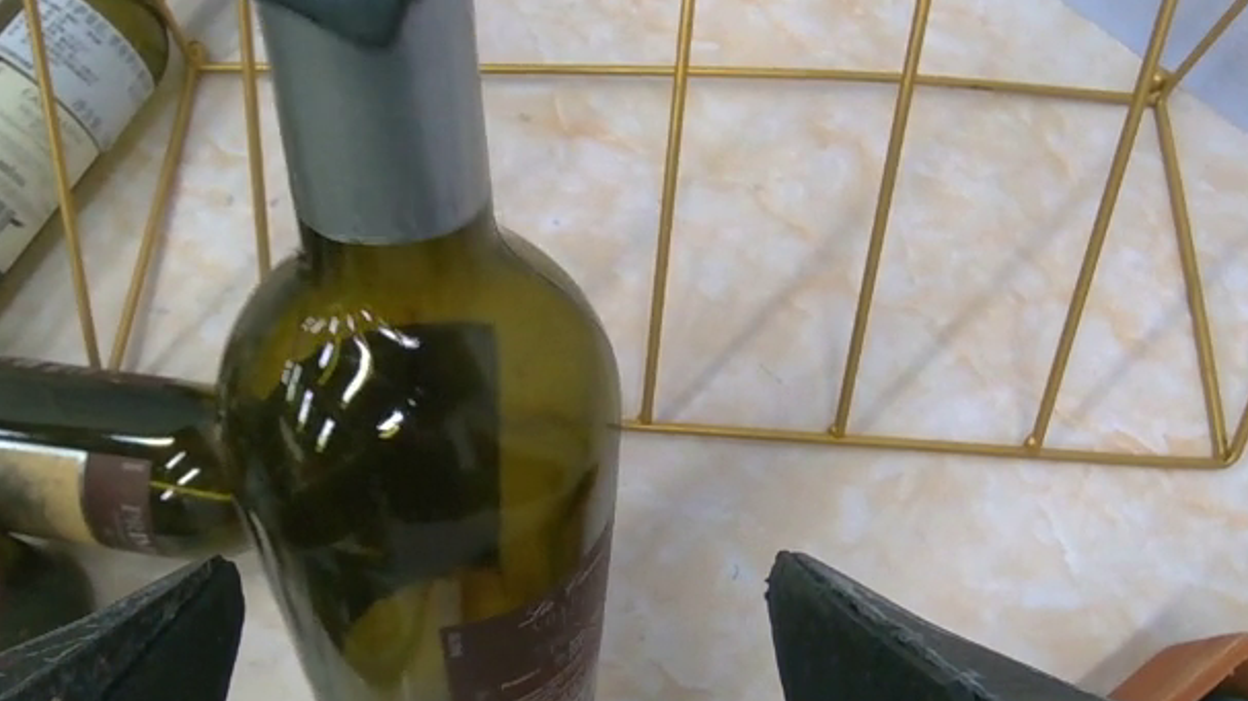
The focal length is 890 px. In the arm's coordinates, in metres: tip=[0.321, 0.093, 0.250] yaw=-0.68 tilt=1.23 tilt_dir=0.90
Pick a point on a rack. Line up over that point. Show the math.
Rack: pixel (1226, 447)
Spot straight below the gripper: (505, 587)
Offset right in the picture: about 0.310 m
Offset up in the picture: about 0.107 m
Picture right, in the arm's axes = (cos(yaw), sin(yaw)) = (cos(-0.68), sin(-0.68)) = (0.778, -0.629)
Picture up, in the arm's axes = (-sin(yaw), cos(yaw)) = (0.629, 0.778)
Move = offset right * picture right + offset up * picture up = 0.310 * (0.778, -0.629) + 0.107 * (0.629, 0.778) = (0.308, -0.112) m
New position = tip + move = (0.321, 0.093) + (0.308, -0.112) = (0.629, -0.019) m
Length of the move = sqrt(0.308^2 + (-0.112)^2) = 0.328 m
Lined up to begin with (within 0.02 m)? 0.328 >= 0.02, so no
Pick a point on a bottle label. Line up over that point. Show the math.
Bottle label: pixel (523, 654)
Spot straight below the gripper: (505, 587)
Offset right in the picture: about 0.003 m
Offset up in the picture: about -0.008 m
Picture right, in the arm's axes = (cos(yaw), sin(yaw)) = (cos(-0.68), sin(-0.68)) = (0.778, -0.629)
Picture up, in the arm's axes = (-sin(yaw), cos(yaw)) = (0.629, 0.778)
Move = offset right * picture right + offset up * picture up = 0.003 * (0.778, -0.629) + (-0.008) * (0.629, 0.778) = (-0.003, -0.008) m
New position = tip + move = (0.321, 0.093) + (-0.003, -0.008) = (0.318, 0.085) m
Length of the move = sqrt((-0.003)^2 + (-0.008)^2) = 0.009 m
Lined up to begin with (within 0.02 m)? 0.009 < 0.02, so yes
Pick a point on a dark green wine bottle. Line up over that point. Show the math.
Dark green wine bottle: pixel (68, 453)
Spot straight below the gripper: (505, 587)
Offset right in the picture: about -0.174 m
Offset up in the picture: about 0.085 m
Picture right, in the arm's axes = (cos(yaw), sin(yaw)) = (cos(-0.68), sin(-0.68)) = (0.778, -0.629)
Picture up, in the arm's axes = (-sin(yaw), cos(yaw)) = (0.629, 0.778)
Move = offset right * picture right + offset up * picture up = -0.174 * (0.778, -0.629) + 0.085 * (0.629, 0.778) = (-0.082, 0.176) m
New position = tip + move = (0.321, 0.093) + (-0.082, 0.176) = (0.239, 0.269) m
Length of the move = sqrt((-0.082)^2 + 0.176^2) = 0.194 m
Lined up to begin with (within 0.02 m)? 0.194 >= 0.02, so no
